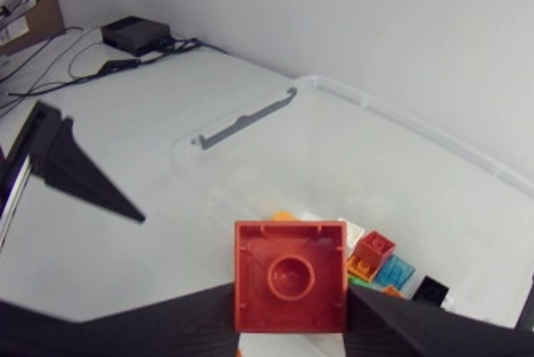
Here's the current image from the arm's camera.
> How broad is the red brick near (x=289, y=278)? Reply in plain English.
Approximately 31 mm.
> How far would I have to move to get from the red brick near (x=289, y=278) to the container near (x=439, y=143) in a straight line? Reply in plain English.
Looks like 244 mm.
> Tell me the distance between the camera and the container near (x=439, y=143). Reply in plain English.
Approximately 297 mm.
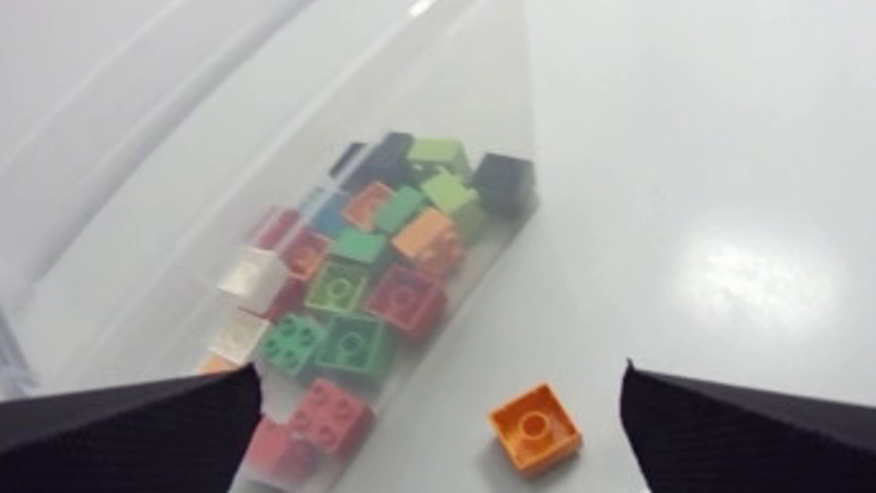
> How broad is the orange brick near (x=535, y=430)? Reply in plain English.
Approximately 35 mm.
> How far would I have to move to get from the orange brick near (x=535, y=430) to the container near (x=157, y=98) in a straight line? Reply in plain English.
Looks like 263 mm.
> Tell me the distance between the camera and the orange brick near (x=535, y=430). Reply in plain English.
Approximately 253 mm.
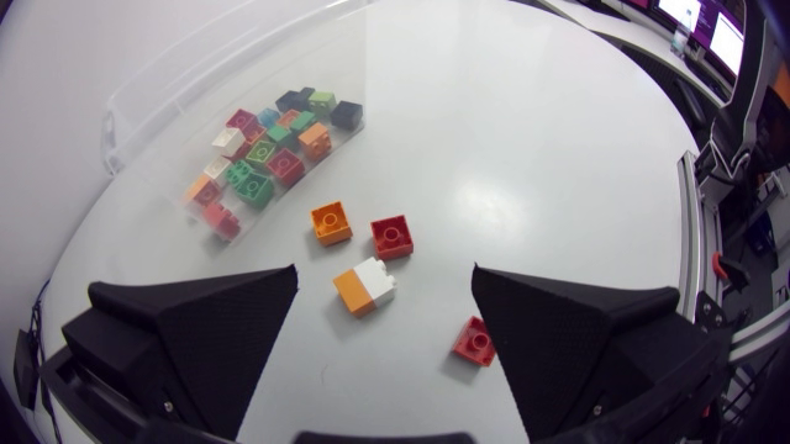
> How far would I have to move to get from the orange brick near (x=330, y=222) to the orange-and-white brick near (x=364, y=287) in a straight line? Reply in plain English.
Looks like 82 mm.
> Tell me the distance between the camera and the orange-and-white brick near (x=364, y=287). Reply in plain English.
Approximately 209 mm.
